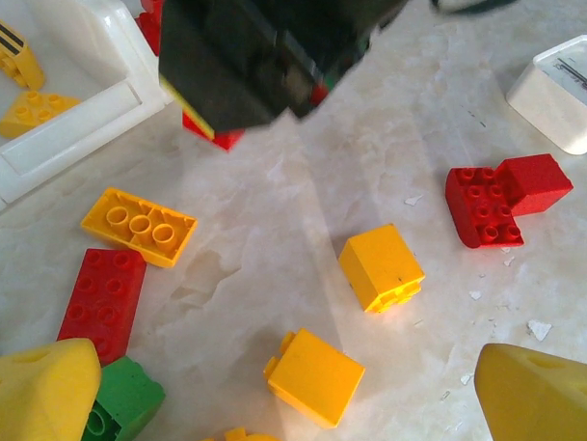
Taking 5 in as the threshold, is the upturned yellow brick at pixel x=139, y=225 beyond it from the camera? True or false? true
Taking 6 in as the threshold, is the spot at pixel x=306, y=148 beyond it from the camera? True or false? true
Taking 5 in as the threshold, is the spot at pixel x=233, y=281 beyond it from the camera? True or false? true
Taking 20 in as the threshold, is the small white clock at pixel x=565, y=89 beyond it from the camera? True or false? false
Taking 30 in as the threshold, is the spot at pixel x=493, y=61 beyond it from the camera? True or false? false
